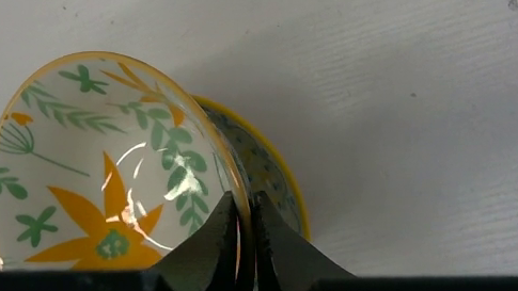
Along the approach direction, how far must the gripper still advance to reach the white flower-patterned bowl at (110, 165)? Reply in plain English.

Looks like 3.3 cm.

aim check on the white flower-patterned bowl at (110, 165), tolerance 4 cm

no

